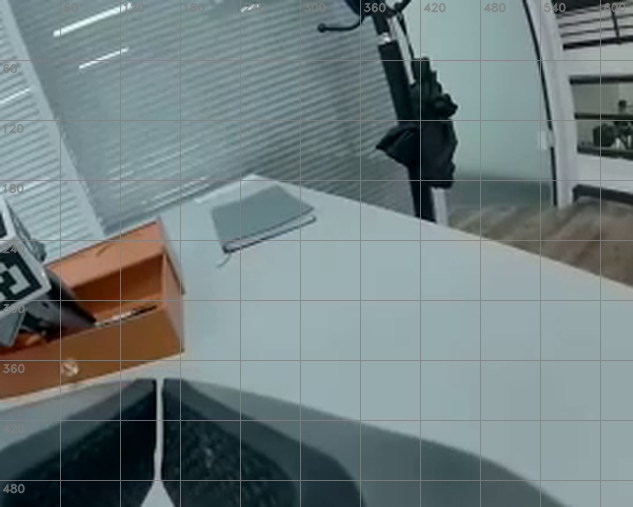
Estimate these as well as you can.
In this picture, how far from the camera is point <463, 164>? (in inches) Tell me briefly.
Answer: Roughly 61.1 inches.
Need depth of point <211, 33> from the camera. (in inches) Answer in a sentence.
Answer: I'd estimate 31.8 inches.
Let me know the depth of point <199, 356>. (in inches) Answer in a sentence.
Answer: The depth is 12.8 inches.
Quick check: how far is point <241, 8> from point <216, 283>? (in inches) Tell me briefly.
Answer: 31.7 inches
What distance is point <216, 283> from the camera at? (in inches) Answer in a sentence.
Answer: Its depth is about 17.7 inches.
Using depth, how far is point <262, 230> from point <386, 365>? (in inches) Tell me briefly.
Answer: Around 12.5 inches.
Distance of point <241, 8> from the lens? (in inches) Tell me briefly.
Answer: Depth: 32.7 inches.
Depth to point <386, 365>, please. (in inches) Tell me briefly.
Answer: Depth: 11.1 inches.
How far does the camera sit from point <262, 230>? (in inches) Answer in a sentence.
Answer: I'd say 21.4 inches.
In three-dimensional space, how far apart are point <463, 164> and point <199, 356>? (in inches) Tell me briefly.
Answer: roughly 59.0 inches
